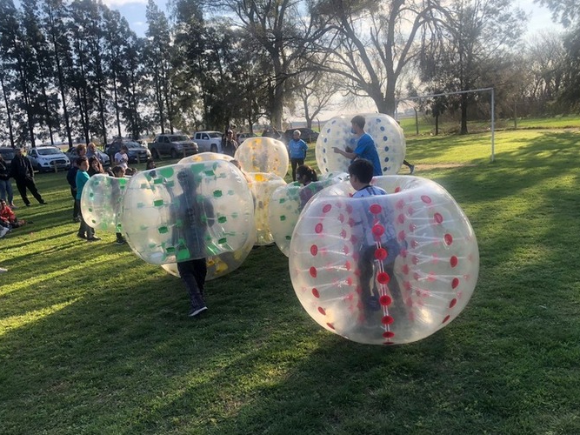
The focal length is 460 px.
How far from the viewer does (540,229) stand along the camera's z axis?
23.0 ft

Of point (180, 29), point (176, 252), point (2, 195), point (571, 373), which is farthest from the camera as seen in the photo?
point (180, 29)

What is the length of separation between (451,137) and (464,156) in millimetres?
14475

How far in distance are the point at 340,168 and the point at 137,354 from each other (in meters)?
6.63

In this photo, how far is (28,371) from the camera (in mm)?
4151

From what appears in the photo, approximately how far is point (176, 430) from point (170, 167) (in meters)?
2.58

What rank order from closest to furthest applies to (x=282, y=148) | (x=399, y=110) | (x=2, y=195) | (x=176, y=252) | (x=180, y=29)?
(x=176, y=252) < (x=282, y=148) < (x=2, y=195) < (x=399, y=110) < (x=180, y=29)

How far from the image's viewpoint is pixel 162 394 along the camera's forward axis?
358cm

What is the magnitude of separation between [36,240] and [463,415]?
8994mm

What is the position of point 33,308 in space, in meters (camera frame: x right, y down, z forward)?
(-3.17, 1.12, 5.67)

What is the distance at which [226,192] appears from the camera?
4899 millimetres

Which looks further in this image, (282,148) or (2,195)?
(2,195)

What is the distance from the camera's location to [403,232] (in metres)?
3.40

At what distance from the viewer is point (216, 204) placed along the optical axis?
4.82 m

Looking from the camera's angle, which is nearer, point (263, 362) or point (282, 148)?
point (263, 362)

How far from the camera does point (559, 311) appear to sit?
4.34 m

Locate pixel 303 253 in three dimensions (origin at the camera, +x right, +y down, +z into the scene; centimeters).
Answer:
(10, 28, 363)

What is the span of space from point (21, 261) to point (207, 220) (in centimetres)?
496

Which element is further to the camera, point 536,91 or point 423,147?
point 536,91

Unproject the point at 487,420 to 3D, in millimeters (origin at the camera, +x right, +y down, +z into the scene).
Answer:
(1266, 1303, 2976)

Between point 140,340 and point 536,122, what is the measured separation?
1698 inches

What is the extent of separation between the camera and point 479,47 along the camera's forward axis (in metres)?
33.4

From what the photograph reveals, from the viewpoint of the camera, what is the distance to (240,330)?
456 centimetres
